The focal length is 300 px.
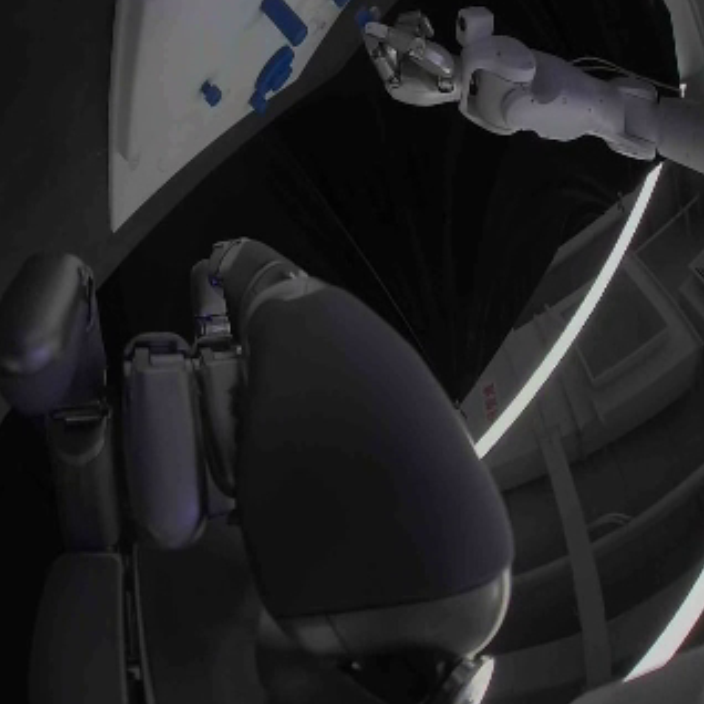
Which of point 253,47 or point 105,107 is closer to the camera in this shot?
point 105,107

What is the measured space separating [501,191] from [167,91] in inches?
47.76

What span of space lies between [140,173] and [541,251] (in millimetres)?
1602

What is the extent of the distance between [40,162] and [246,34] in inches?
6.69

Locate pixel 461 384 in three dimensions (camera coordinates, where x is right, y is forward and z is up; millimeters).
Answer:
(575, 1542, -136)

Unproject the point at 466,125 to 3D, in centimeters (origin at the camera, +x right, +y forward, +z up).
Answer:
(41.8, 89.0, 60.2)

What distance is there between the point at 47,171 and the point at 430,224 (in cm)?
109.9

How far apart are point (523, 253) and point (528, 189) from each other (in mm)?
258

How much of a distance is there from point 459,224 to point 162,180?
1060 mm

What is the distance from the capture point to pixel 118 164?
154 mm

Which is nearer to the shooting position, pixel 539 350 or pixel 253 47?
pixel 253 47

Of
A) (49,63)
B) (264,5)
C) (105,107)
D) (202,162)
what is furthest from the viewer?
(202,162)

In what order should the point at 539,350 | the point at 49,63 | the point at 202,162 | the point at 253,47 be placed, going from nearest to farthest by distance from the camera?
1. the point at 49,63
2. the point at 253,47
3. the point at 202,162
4. the point at 539,350

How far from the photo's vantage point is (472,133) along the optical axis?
2.973 feet

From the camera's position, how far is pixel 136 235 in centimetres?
30.1

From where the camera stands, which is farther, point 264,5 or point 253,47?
point 253,47

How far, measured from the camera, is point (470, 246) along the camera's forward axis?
3.761 ft

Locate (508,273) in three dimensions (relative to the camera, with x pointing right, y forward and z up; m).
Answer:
(0.730, 1.296, 0.274)

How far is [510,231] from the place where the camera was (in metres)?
1.172

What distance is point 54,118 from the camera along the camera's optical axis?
0.079 meters

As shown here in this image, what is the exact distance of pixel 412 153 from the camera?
0.908 m

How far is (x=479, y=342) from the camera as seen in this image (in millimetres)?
1447

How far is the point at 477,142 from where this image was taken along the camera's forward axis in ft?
3.037
